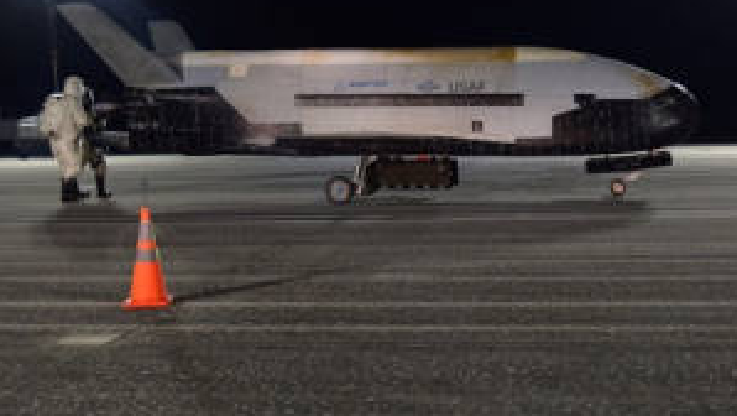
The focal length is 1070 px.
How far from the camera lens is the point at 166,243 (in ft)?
45.1

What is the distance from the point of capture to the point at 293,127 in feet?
67.5

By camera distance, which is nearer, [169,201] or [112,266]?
[112,266]

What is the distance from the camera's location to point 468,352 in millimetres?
7342

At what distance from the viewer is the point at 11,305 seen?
9.69 m

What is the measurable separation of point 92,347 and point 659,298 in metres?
4.61

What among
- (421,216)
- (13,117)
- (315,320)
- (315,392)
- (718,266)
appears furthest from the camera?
(13,117)

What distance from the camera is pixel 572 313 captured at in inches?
338

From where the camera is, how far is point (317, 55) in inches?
815

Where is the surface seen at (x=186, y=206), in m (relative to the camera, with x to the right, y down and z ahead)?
(-3.08, -0.04, 18.53)

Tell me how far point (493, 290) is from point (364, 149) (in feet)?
34.4

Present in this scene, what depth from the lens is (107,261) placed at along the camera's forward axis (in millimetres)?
12290

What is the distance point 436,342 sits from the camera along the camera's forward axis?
769 cm

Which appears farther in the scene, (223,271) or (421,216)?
(421,216)

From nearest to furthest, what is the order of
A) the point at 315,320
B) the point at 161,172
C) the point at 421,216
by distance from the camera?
the point at 315,320 < the point at 421,216 < the point at 161,172

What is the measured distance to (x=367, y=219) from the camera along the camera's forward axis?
52.1 ft

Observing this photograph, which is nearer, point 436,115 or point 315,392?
point 315,392

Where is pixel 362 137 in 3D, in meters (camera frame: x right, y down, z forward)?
(-0.11, -1.33, 20.12)

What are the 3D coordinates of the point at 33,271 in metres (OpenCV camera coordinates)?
(-3.54, 0.65, 11.68)

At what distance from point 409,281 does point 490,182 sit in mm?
12083

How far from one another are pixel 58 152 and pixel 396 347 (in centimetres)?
1347

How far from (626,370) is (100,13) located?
18.3 m

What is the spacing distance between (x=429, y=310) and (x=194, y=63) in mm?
13824
